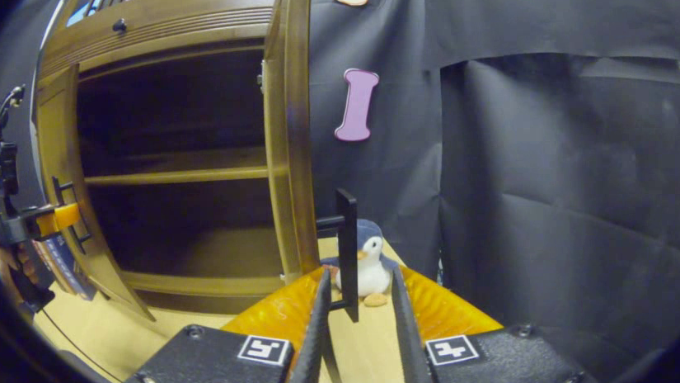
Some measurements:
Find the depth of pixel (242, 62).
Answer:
roughly 0.400 meters
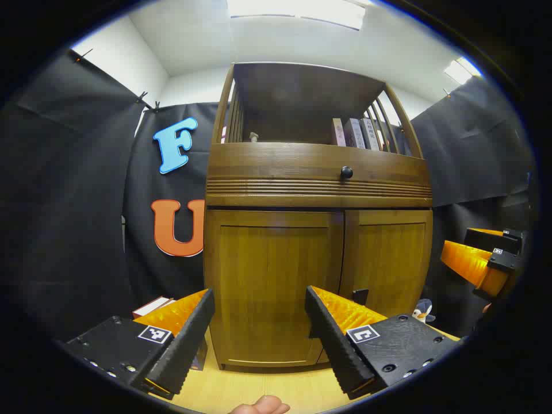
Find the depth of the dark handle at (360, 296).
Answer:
roughly 0.328 meters
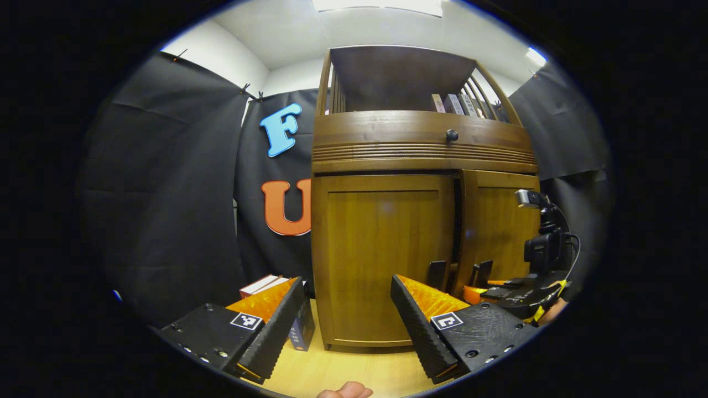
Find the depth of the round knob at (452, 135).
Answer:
roughly 0.282 meters
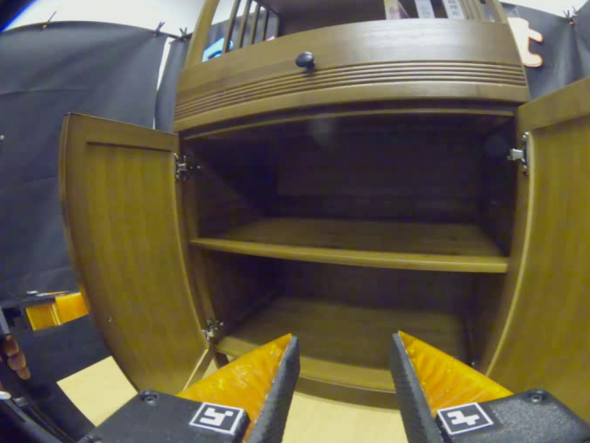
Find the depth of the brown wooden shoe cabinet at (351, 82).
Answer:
roughly 0.299 meters
